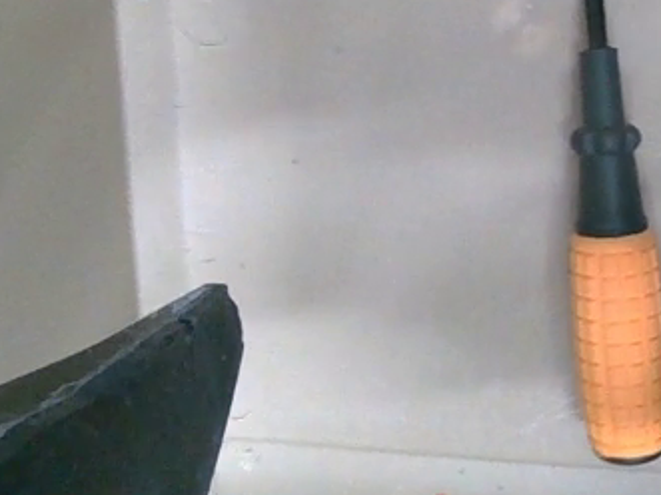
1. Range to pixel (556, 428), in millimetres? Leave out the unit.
218
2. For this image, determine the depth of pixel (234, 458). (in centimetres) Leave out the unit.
25
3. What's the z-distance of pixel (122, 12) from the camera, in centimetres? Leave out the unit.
21
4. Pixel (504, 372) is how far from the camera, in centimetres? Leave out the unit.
22
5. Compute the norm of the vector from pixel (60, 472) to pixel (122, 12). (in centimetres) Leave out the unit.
14
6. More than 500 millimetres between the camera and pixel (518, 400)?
nope
